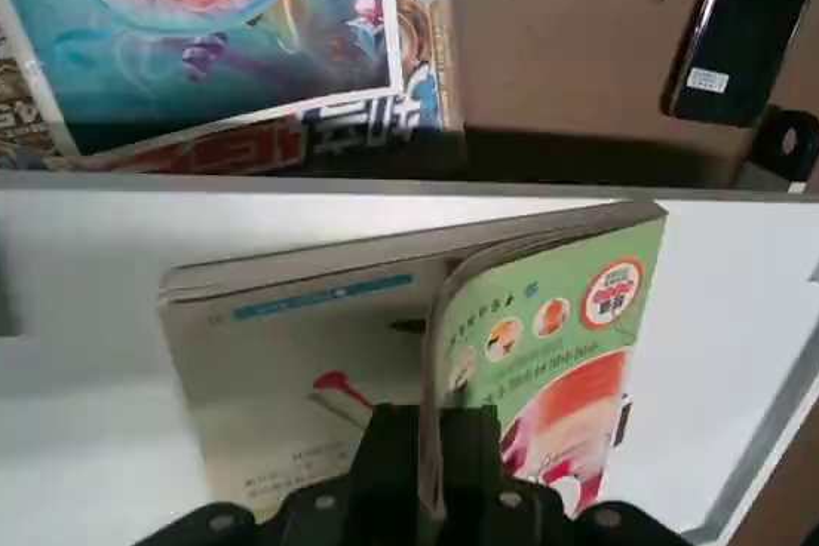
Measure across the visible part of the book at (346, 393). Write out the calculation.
True size ~ 15.8 cm
Endpoints: (190, 416), (630, 353)
Size in the image = sqrt((630 - 190)**2 + (416 - 353)**2) = 444 px
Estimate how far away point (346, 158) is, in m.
0.280
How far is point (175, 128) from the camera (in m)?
0.226
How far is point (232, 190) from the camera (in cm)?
15.3
